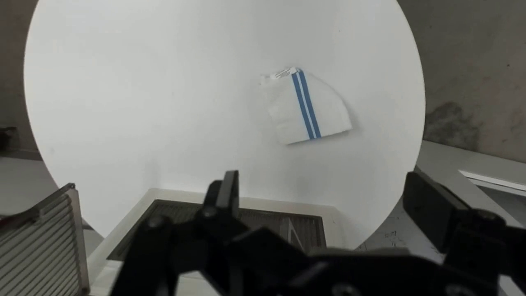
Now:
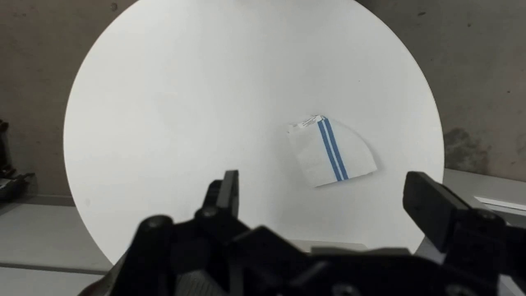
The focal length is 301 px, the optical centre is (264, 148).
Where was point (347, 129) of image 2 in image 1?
[323, 84]
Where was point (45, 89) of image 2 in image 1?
[23, 39]
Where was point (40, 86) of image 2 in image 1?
[19, 35]
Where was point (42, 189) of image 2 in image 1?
[24, 144]
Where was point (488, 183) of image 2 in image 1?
[476, 159]
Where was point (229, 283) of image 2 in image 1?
on the gripper
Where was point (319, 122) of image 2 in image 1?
[294, 75]
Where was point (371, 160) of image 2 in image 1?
[346, 118]
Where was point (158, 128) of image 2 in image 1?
[122, 74]
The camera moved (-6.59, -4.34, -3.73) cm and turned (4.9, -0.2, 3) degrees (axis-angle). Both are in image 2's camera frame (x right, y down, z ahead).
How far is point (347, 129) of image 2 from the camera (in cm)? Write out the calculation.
Match in image 1: (323, 84)
Lens distortion: small
Corrected for the turn = (323, 84) rotated by (-4.9, 0.2, -3) degrees = (320, 107)
Disparity in x = 320 - 347 = -27 px
Pixels from centre = 320 - 264 = 56 px
Depth = (focal length · move right - pixels from centre · move ahead) / disparity = (301 · (-6.59) - 56 · (-3.73)) / (-27) = (-1983.59 - (-208.88)) / (-27) = -1774.71 / (-27) = 65.7 cm
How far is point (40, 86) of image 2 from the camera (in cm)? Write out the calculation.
Match in image 1: (19, 35)
Lens distortion: small
Corrected for the turn = (19, 35) rotated by (-4.9, 0.2, -3) degrees = (22, 76)
Disparity in x = 22 - 40 = -18 px
Pixels from centre = 22 - 264 = -242 px
Depth = (focal length · move right - pixels from centre · move ahead) / disparity = (301 · (-6.59) - (-242) · (-3.73)) / (-18) = (-1983.59 - 902.66) / (-18) = -2886.25 / (-18) = 160.3 cm
